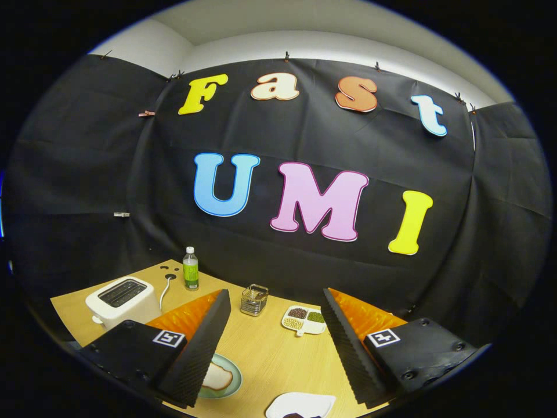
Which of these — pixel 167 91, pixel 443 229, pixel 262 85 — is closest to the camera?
pixel 443 229

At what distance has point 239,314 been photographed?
549mm

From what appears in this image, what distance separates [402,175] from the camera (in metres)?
0.617

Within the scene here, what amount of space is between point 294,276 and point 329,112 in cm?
78.6

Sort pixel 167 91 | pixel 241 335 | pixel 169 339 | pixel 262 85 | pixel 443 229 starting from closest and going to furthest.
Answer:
pixel 169 339, pixel 241 335, pixel 443 229, pixel 262 85, pixel 167 91

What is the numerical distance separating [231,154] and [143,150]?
0.630 meters

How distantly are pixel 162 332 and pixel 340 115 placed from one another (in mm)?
844

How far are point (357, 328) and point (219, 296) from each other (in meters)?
0.104

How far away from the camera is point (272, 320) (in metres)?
0.536

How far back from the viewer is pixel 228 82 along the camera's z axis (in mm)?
766

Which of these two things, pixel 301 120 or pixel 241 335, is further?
pixel 301 120

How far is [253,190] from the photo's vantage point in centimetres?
75.3

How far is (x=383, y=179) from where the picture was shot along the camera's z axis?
2.090 ft

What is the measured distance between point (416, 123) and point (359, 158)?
37.2cm

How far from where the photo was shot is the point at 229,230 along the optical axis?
78.8cm

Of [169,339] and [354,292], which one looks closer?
[169,339]

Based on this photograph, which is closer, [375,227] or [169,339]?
[169,339]

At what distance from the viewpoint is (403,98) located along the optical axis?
0.579 meters

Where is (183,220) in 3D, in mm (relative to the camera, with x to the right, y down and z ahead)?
(-467, 59, 848)

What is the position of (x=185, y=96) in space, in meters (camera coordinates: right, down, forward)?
(-0.545, -0.773, 0.832)

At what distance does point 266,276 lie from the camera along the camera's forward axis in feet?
2.493

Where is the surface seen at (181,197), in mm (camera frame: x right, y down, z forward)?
(-473, -70, 842)

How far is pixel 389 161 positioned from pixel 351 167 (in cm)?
16.1
